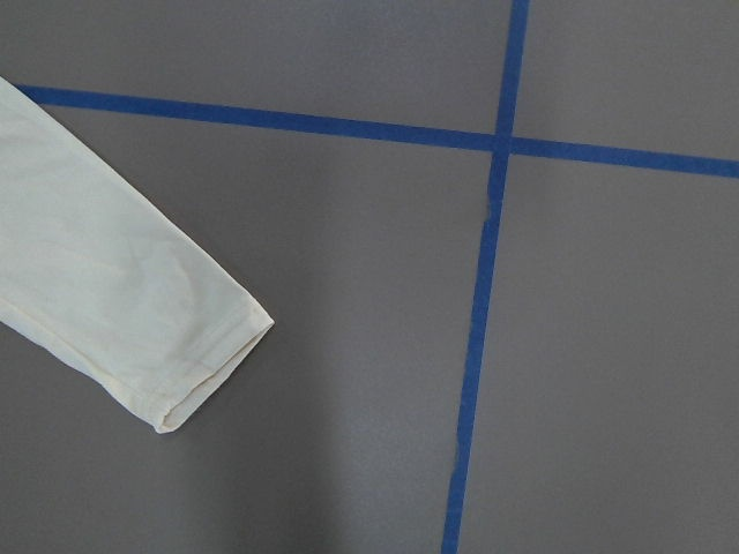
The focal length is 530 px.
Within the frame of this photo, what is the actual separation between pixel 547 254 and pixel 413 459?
0.498 feet

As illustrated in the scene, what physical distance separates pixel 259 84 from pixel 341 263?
0.116 metres

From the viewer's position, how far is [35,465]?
0.337m

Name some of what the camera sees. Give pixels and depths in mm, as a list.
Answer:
- cuff [208, 347]: 323 mm

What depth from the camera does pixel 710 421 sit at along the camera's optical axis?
331mm

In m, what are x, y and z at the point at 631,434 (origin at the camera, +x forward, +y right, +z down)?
(0.332, 0.162, 0.099)

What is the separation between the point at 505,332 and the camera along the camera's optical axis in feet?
1.073

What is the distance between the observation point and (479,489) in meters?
0.336

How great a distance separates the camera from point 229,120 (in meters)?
0.318

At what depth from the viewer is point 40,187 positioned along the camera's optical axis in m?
0.319

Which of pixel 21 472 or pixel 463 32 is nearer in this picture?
pixel 463 32

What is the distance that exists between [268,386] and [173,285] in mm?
84

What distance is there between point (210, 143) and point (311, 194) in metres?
0.067

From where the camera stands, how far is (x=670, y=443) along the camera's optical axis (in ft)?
1.091

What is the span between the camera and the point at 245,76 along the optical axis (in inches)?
12.40

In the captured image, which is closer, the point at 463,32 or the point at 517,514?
the point at 463,32

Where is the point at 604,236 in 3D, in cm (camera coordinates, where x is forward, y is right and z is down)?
(32.1, 14.1, -2.4)
